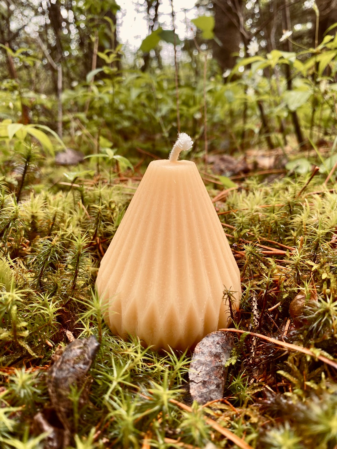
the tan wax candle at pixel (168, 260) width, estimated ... 5.7 centimetres
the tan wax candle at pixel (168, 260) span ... 9.2 centimetres
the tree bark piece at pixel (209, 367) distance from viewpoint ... 17.0 centimetres
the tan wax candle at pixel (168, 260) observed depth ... 18.4 centimetres
